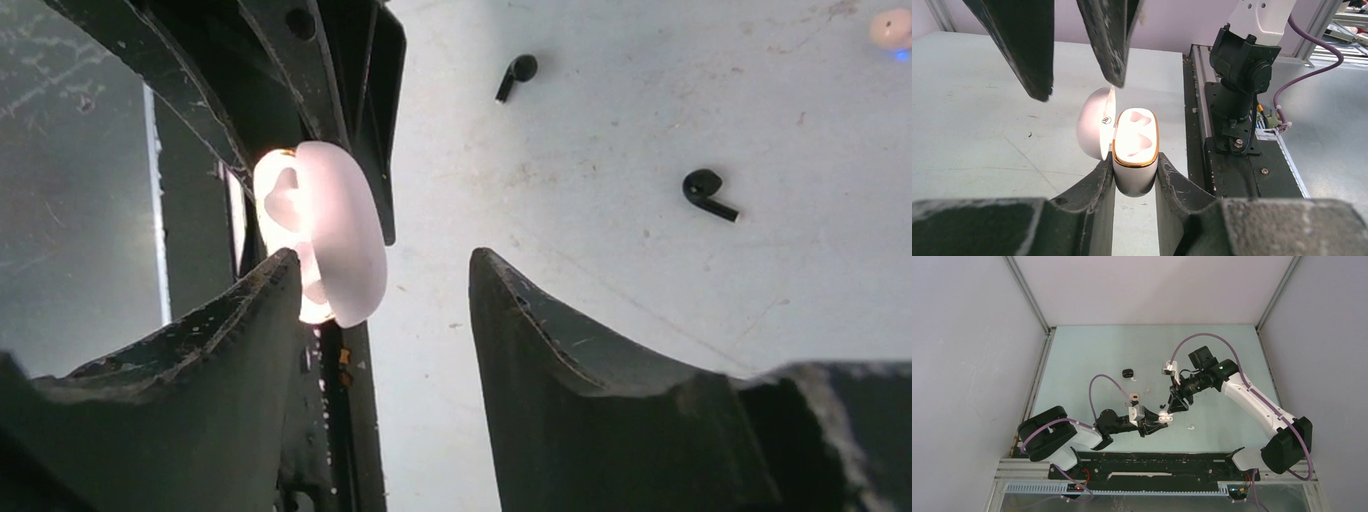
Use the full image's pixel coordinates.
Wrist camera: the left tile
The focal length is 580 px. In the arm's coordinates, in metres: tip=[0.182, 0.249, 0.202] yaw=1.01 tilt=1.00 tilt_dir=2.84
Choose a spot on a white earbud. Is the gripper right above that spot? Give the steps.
White earbud: pixel (905, 28)
Going straight down, the gripper lands at: (514, 242)
Offset right in the image ≈ 0.179 m
Offset up in the image ≈ 0.096 m
Image right, in the arm's axes = (cos(yaw), sin(yaw)) = (cos(1.01), sin(1.01)) = (0.532, 0.847)
Image up, in the arm's axes = (-sin(yaw), cos(yaw)) = (-0.847, 0.532)
Move = offset right × image right + offset up × image up = 0.179 × (0.532, 0.847) + 0.096 × (-0.847, 0.532) = (0.014, 0.203) m
New position = tip + move = (0.182, 0.249) + (0.014, 0.203) = (0.196, 0.452) m
Length of the move = √(0.014² + 0.203²) = 0.203 m
Lined up (within 0.02 m)? 0.203 ≥ 0.02, so no
